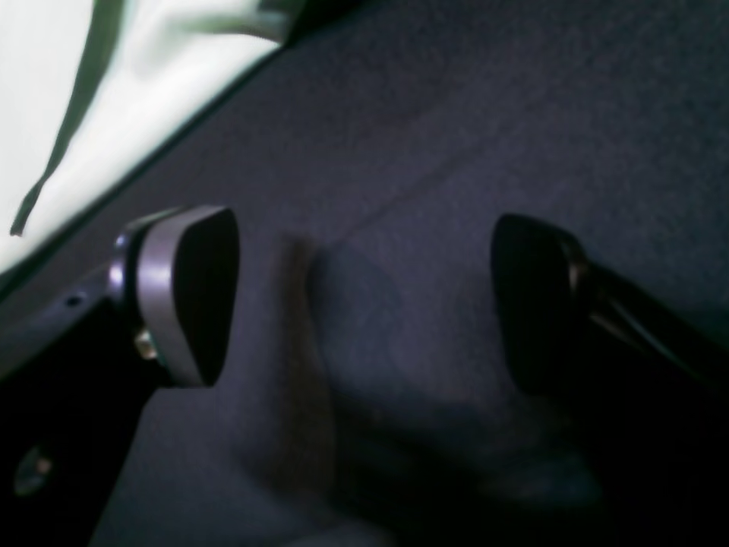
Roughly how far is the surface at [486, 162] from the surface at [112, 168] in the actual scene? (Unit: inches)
6.5 inches
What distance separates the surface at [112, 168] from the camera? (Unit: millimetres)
188 millimetres
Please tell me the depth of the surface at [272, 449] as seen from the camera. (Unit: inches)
6.3 inches
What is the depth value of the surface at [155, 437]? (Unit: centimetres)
19.2 centimetres
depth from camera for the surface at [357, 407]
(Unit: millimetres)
142 millimetres
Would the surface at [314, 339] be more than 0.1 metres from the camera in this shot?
yes
